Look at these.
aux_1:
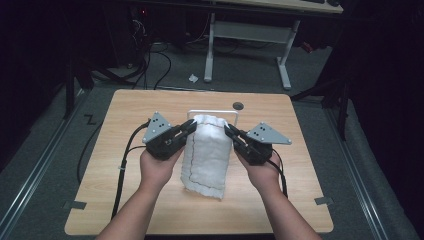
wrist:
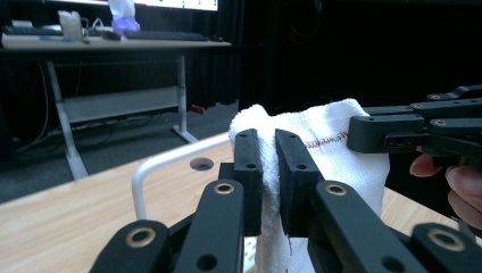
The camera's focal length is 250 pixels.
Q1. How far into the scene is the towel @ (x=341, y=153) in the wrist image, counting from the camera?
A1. 0.5 ft

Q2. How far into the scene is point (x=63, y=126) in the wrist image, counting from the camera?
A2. 4.6 ft

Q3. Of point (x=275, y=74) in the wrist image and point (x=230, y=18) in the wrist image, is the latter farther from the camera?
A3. Yes

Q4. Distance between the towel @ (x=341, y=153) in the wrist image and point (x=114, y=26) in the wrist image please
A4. 5.0 ft

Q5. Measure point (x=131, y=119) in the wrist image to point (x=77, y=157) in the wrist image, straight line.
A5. 2.2 ft

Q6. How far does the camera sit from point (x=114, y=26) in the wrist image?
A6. 4.4 ft

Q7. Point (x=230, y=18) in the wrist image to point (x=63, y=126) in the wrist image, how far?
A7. 5.2 ft

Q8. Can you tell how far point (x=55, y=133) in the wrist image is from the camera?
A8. 5.5 ft

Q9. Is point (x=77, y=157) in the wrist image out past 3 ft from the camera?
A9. Yes

